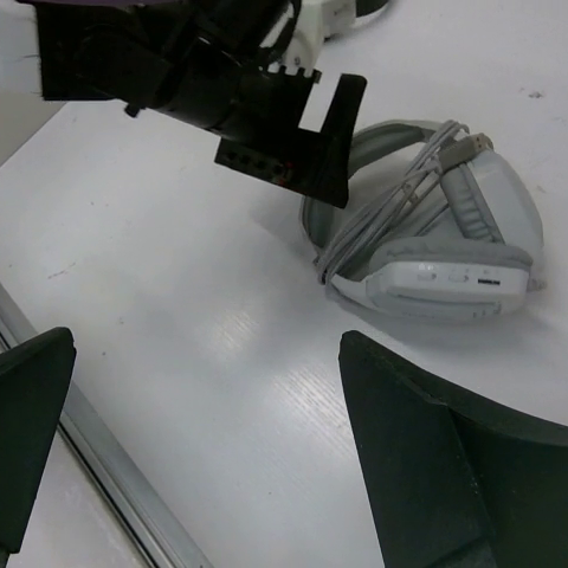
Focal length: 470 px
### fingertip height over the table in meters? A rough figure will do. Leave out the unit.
0.29

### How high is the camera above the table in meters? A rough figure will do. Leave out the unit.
0.43

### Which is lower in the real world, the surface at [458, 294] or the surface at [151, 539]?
surface at [151, 539]

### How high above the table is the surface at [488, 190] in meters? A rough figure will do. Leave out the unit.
0.09

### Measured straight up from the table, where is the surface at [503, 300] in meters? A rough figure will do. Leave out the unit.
0.08

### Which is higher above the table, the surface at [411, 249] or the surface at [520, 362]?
surface at [411, 249]

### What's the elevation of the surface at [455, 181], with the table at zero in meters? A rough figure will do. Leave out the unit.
0.08

